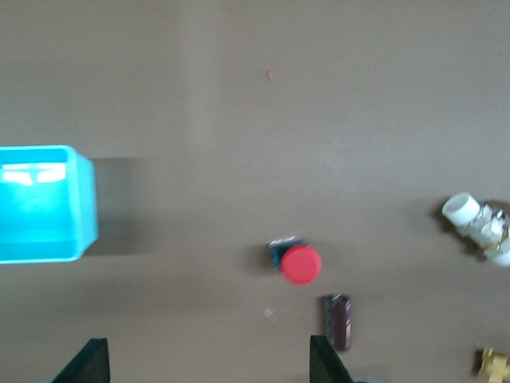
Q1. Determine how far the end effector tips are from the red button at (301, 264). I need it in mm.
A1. 182 mm.

